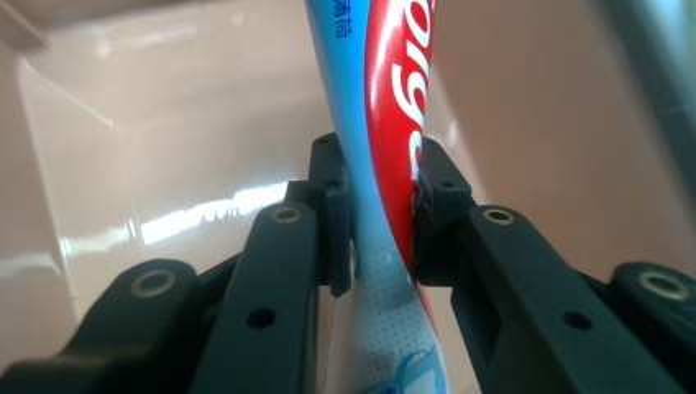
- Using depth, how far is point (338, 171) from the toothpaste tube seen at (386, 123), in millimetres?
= 16
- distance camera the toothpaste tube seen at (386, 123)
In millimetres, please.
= 86
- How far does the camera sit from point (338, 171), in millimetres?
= 88
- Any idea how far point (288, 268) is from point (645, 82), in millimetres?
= 106
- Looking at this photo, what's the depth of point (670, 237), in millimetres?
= 100
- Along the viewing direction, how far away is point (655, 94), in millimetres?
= 94
